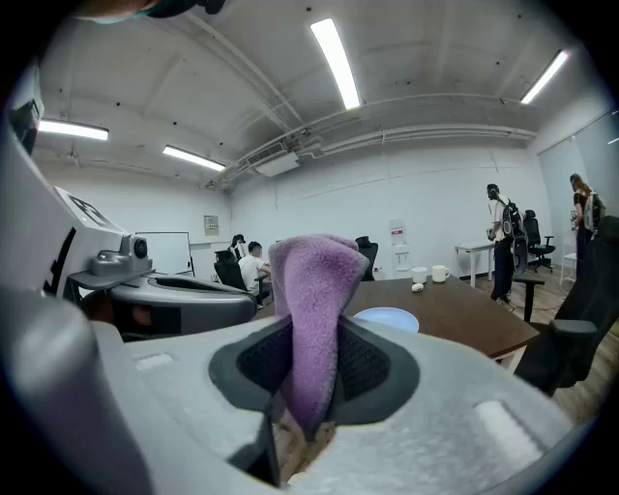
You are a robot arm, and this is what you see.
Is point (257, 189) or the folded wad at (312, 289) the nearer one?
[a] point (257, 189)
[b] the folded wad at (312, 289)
[b] the folded wad at (312, 289)
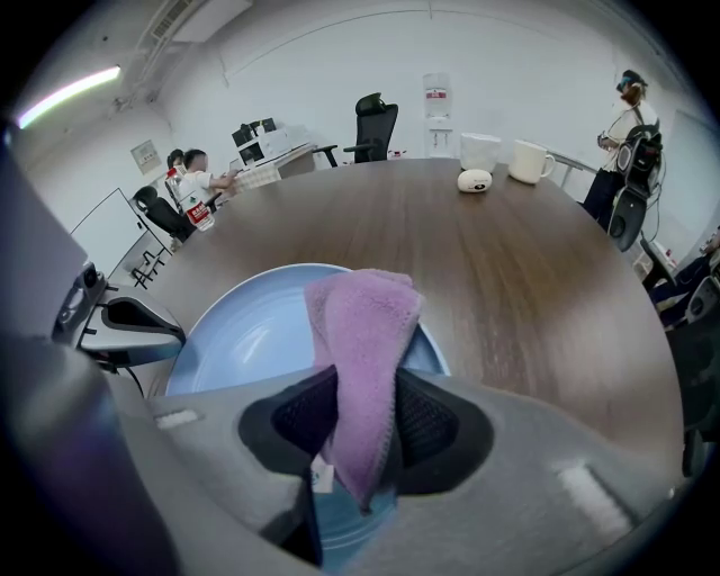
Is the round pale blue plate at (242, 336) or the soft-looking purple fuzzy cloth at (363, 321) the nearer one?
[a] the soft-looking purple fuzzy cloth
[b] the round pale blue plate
[a] the soft-looking purple fuzzy cloth
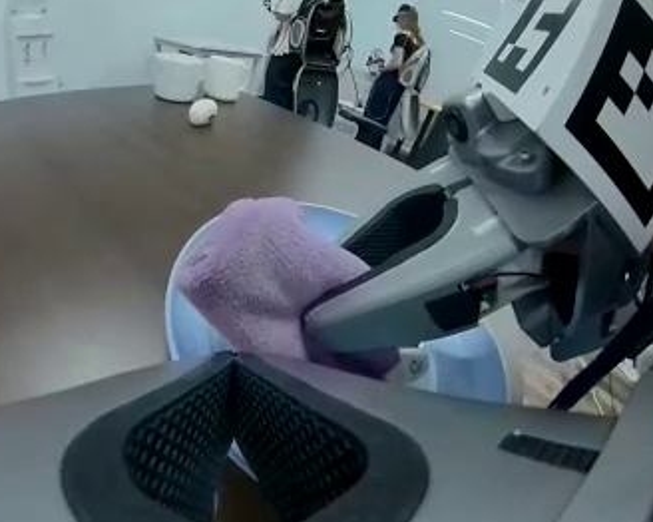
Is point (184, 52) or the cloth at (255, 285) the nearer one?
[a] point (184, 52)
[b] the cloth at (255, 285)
[b] the cloth at (255, 285)
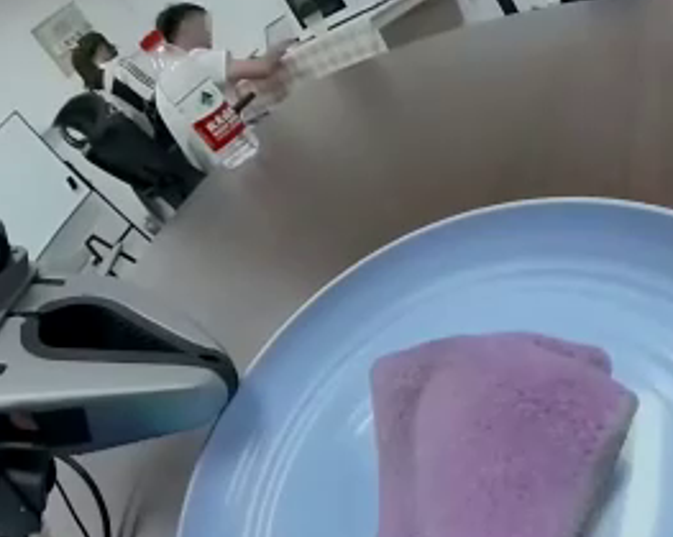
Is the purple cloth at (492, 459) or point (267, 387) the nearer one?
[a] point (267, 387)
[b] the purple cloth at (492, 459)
[b] the purple cloth at (492, 459)
